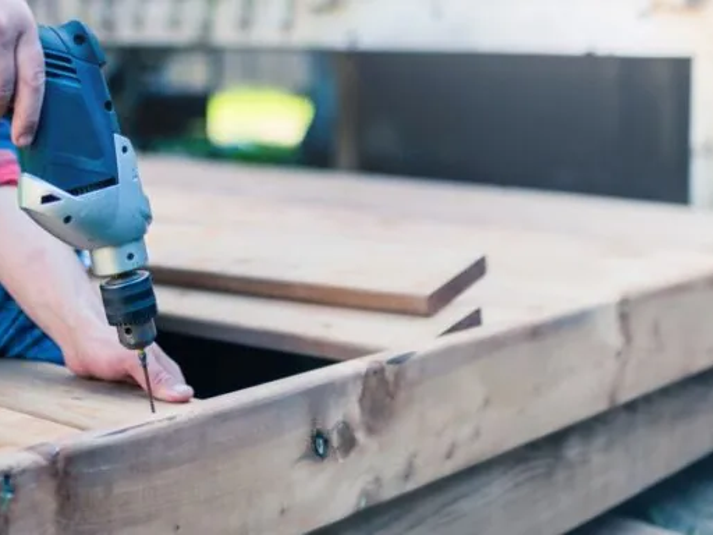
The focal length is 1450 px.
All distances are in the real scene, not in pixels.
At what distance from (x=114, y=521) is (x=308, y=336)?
1.75 feet

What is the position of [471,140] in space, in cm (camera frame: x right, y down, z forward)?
(39, -43, 493)

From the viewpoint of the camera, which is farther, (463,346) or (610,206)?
(610,206)

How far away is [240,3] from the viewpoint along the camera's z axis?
12.3 ft

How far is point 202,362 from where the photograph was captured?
80.9 inches

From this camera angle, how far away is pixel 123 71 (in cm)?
547

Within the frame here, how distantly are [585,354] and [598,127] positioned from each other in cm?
282

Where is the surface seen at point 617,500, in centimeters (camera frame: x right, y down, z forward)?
(37, 33, 208)

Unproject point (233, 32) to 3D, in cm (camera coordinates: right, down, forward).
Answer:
(-32, -62, 378)

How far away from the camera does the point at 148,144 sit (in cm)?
538

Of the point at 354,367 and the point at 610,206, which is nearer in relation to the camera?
the point at 354,367

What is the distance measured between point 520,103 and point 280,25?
52.9 inches

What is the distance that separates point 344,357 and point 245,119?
12.4 feet

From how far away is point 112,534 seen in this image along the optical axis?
1.28 metres

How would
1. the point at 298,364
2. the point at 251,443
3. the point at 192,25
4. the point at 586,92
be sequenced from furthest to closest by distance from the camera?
the point at 586,92 > the point at 192,25 > the point at 298,364 > the point at 251,443

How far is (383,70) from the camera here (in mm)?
5080

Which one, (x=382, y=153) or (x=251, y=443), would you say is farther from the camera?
(x=382, y=153)

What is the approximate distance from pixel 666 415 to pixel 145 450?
42.4 inches

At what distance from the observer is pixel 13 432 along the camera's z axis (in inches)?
54.9

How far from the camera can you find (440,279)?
6.13 feet

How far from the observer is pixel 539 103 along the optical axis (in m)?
4.75

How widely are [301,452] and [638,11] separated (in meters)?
1.83

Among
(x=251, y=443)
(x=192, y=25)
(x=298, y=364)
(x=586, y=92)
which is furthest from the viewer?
(x=586, y=92)
